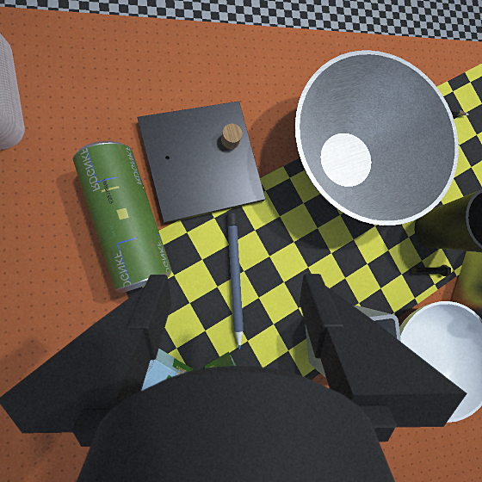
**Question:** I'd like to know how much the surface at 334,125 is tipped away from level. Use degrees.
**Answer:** 44°

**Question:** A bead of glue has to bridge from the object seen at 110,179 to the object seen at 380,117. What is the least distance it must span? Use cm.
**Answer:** 15.0 cm

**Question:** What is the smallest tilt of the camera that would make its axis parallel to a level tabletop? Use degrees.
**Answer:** 79°

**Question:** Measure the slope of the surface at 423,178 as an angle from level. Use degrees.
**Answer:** 52°

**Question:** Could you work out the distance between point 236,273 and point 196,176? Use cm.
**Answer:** 11.2 cm

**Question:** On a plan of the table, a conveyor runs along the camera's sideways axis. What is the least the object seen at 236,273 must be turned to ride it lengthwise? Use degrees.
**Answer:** 87°

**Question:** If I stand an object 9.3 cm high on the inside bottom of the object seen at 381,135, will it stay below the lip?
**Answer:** no

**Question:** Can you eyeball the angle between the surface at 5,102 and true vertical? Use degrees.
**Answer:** 0°

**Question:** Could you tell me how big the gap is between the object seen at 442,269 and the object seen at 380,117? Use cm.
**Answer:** 8.5 cm

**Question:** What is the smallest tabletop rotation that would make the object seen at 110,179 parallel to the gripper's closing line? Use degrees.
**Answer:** 71°

